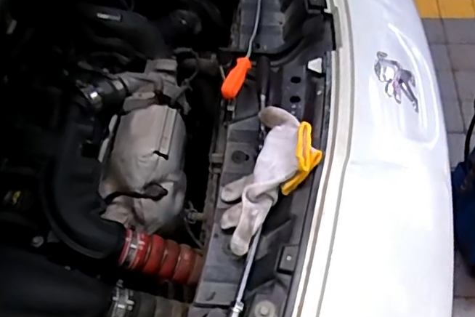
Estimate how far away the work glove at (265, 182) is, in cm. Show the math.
Edge pixels: (298, 120), (233, 253)
Actual size: about 20.2 cm
Apparent size = sqrt((298 - 233)^2 + (253 - 120)^2) = 148 px
Focal length: about 490 px
Distance = focal length * actual size / apparent size = 490 * 20.2 / 148 = 66.9 cm
